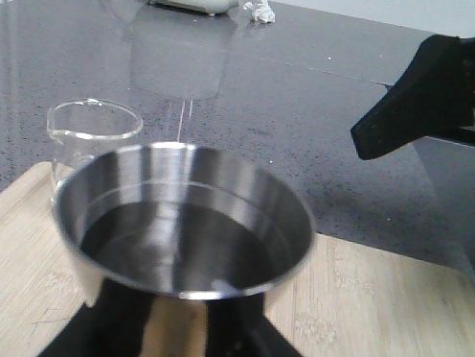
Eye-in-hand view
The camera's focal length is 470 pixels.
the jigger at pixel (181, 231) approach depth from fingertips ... 1cm
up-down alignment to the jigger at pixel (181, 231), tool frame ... up by 2cm
